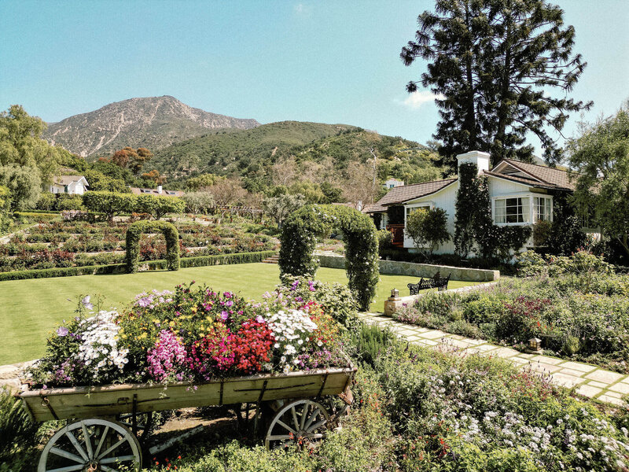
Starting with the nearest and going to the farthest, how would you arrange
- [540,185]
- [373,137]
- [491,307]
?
[491,307]
[540,185]
[373,137]

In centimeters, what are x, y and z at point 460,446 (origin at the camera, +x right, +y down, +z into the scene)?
(129, 185, 289)

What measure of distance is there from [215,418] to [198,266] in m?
19.2

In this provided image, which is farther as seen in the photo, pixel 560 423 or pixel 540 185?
pixel 540 185

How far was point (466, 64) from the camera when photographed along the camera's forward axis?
2442 cm

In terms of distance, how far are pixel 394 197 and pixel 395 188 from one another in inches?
60.5

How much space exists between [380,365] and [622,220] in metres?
17.4

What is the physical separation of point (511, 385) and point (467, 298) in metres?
5.16

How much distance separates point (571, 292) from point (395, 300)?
4210 millimetres

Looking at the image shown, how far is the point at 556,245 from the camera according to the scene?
1752cm

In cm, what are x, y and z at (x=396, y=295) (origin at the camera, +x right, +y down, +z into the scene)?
(228, 165, 912)

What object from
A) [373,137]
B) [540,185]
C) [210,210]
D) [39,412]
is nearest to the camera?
[39,412]

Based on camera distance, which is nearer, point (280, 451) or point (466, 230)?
point (280, 451)

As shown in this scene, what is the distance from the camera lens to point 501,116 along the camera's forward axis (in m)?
24.5

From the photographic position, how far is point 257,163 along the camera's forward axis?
75188mm

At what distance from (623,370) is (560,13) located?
28.2 metres

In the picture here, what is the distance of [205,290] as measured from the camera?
3.67 m

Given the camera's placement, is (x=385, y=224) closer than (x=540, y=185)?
No

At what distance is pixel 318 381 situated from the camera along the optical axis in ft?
10.1

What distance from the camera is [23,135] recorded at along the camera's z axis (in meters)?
32.7

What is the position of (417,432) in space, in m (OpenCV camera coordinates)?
(1.04, 1.98, 3.31)

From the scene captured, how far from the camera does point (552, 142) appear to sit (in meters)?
26.8

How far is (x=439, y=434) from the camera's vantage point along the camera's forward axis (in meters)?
3.16
